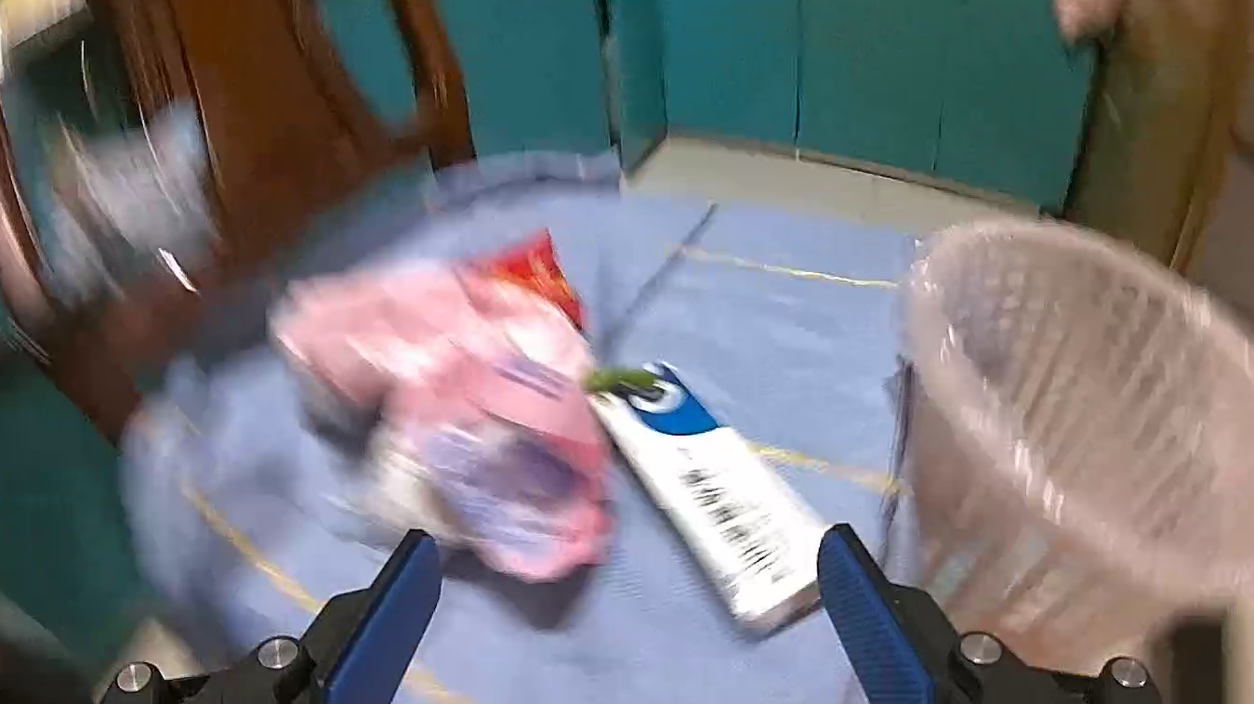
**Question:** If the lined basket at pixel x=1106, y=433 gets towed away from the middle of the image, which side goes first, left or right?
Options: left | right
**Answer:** right

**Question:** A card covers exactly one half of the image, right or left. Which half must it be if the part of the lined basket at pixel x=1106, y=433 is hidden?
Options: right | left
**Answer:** right

